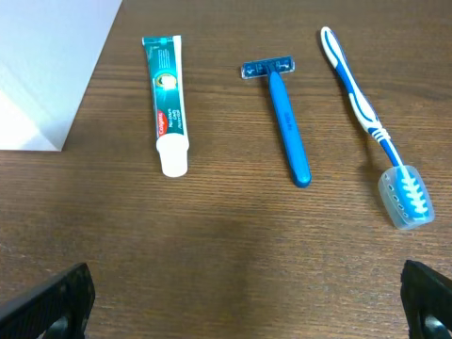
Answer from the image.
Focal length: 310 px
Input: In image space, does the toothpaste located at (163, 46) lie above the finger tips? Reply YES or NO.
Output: YES
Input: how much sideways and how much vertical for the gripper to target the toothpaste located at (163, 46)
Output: 0.067 metres to the left, 0.058 metres up
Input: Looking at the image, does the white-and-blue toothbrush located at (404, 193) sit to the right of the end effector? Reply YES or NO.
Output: YES
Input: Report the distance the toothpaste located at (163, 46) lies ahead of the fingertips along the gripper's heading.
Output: 0.210 metres
